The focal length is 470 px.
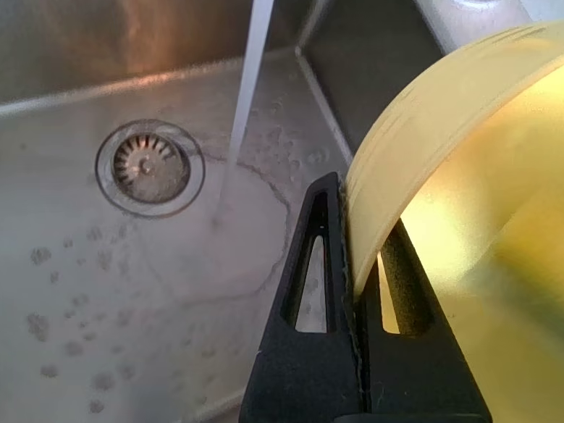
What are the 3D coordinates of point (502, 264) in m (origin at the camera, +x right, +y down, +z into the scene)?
(0.077, 0.018, 0.163)

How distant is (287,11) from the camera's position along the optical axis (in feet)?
1.855

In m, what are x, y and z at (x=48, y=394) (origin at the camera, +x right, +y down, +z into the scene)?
(-0.216, 0.170, 0.449)

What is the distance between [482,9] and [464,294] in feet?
1.201

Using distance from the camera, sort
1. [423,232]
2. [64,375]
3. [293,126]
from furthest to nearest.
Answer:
1. [293,126]
2. [64,375]
3. [423,232]

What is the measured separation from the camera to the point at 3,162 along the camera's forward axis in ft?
1.687

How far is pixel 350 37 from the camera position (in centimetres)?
53.6

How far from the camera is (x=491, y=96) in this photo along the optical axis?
0.079 meters

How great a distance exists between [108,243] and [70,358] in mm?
119

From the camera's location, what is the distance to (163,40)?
0.533 meters

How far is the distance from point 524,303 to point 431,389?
0.102 m

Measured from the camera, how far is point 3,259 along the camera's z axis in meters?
0.482

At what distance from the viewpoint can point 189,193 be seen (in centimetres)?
55.1

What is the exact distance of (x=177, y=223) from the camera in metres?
0.537

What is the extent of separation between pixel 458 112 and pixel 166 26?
0.493 m

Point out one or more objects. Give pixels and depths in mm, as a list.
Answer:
- yellow bowl (556,235): 156 mm

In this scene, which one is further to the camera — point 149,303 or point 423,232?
point 149,303

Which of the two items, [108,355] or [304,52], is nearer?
[108,355]
